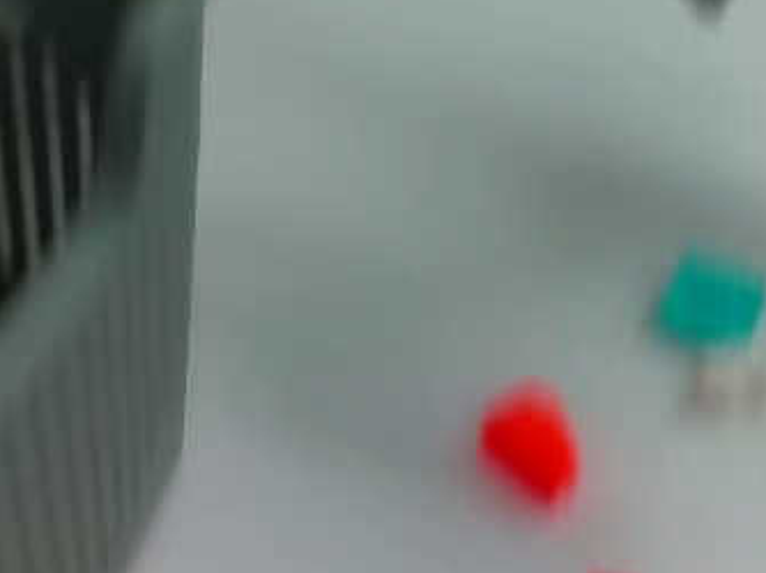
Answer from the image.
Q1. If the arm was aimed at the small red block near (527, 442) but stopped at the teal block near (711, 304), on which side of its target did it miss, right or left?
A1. right

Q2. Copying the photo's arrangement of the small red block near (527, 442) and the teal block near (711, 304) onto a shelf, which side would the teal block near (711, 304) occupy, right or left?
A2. right

